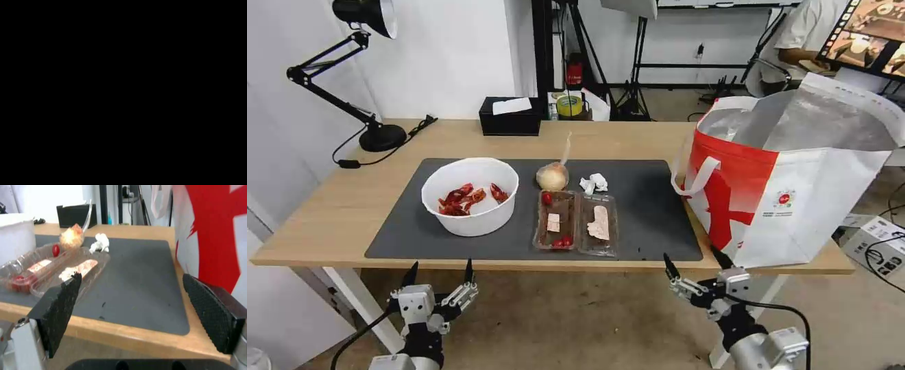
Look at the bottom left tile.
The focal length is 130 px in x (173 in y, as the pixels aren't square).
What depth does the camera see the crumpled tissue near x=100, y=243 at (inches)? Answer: It's 17.2 inches away.
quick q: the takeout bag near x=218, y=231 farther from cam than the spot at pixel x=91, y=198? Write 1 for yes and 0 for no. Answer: 0
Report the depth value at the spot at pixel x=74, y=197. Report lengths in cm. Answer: Approximately 86.0 centimetres.
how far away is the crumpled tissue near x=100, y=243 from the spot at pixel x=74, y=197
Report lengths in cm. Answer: Approximately 59.3 centimetres.
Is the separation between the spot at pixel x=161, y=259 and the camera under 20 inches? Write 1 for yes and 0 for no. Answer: 1
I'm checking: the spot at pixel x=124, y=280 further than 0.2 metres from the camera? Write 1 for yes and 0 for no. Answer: 1
